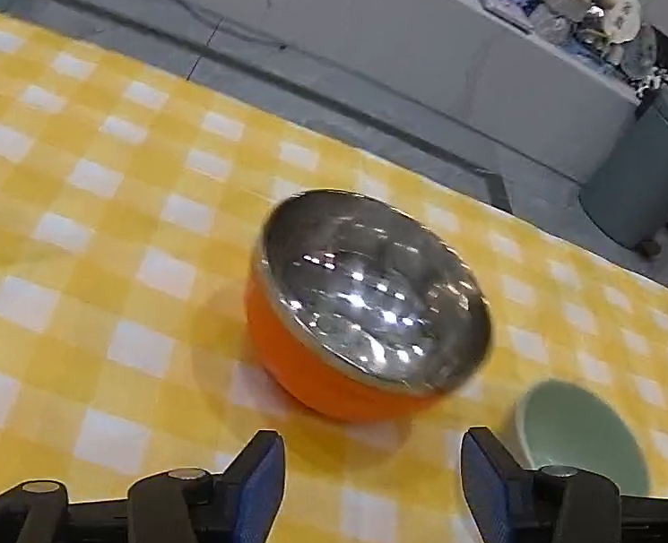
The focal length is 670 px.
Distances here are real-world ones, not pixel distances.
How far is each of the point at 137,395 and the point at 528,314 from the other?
0.979 feet

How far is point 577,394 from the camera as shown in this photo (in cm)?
35.3

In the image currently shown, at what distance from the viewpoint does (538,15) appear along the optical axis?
161.3cm

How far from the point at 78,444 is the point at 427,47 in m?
1.482

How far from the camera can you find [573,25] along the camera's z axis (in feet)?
5.280

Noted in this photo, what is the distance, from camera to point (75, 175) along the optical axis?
1.215 ft

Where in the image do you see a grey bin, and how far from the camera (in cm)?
(655,172), 151.3 cm

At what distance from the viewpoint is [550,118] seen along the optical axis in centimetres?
165.8

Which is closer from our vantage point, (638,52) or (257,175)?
(257,175)

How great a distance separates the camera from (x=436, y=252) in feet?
1.162

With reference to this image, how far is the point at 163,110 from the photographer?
0.455 m

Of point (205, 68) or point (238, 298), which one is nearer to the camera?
point (238, 298)

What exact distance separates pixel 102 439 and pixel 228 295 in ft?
0.383

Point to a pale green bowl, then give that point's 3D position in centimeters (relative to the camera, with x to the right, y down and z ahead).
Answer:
(584, 432), at (14.3, 9.3, 35.7)

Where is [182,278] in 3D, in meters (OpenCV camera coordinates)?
(-0.082, 0.003, 0.353)

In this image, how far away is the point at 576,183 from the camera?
1.779 meters

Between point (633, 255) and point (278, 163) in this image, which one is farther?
point (633, 255)

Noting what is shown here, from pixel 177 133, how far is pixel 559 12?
145.1 centimetres

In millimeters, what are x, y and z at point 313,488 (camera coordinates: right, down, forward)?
(-10, 100, 297)
